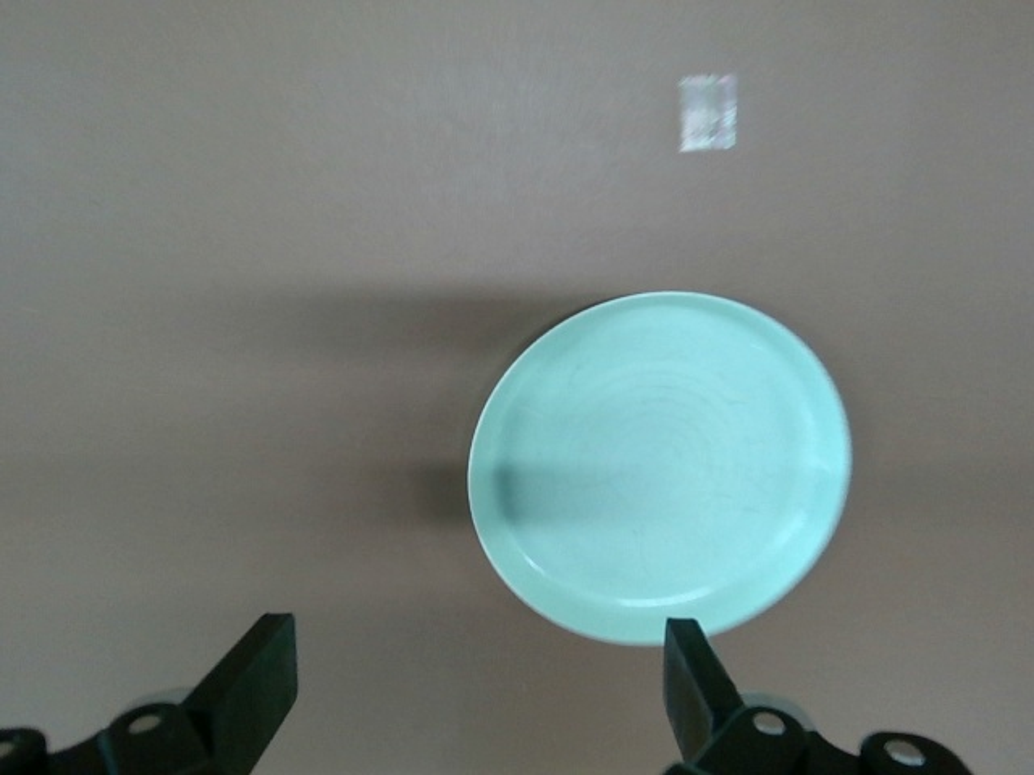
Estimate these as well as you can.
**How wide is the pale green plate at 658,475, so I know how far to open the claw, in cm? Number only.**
18.7

